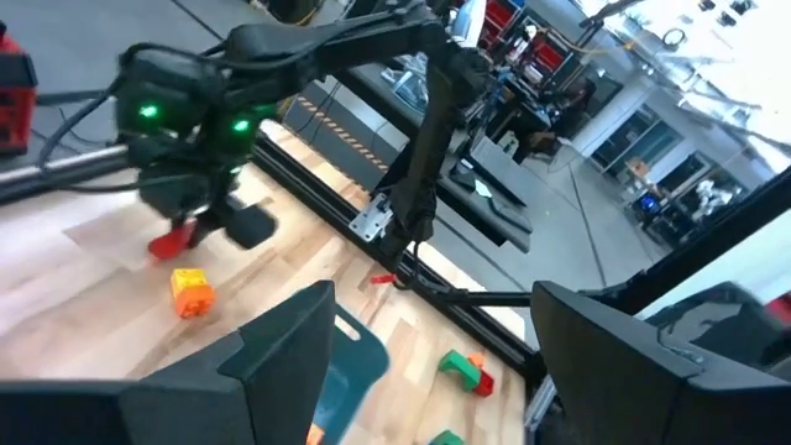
### What's the orange cube block near (x=190, y=289)'s width?
A: 3 centimeters B: 4 centimeters C: 10 centimeters D: 7 centimeters
B: 4 centimeters

### Give the depth of the orange cube block near (x=190, y=289) relative to the camera.
A: 45 centimeters B: 76 centimeters C: 127 centimeters
A: 45 centimeters

